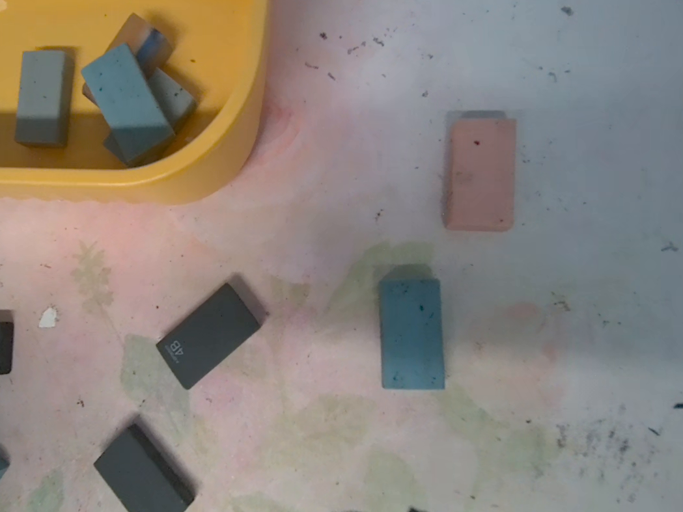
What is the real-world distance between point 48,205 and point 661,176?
0.286m

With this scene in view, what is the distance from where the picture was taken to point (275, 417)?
0.651 ft

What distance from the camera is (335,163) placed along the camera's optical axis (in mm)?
216

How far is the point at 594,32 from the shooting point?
0.751ft

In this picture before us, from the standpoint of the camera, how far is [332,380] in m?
0.202

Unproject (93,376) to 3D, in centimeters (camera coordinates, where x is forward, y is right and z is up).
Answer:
(19.7, -12.4, -5.6)

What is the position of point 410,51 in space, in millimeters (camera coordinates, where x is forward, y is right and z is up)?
(226, 30, 90)

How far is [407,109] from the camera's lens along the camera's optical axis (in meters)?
0.221

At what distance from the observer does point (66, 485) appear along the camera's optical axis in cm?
18.9

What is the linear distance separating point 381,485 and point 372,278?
8.6 centimetres

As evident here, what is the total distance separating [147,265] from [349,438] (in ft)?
0.406

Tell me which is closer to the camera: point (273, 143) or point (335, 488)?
point (335, 488)

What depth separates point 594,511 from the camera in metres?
0.199

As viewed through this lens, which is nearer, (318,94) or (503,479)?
(503,479)

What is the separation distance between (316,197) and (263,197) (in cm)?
2.5

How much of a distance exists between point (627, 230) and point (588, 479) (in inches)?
3.87

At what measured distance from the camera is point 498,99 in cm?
22.3

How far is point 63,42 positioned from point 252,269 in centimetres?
15.7

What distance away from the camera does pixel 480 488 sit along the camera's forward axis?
7.79 inches

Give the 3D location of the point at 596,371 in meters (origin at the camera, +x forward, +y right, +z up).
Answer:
(0.207, 0.102, -0.045)

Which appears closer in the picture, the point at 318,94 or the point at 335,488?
the point at 335,488
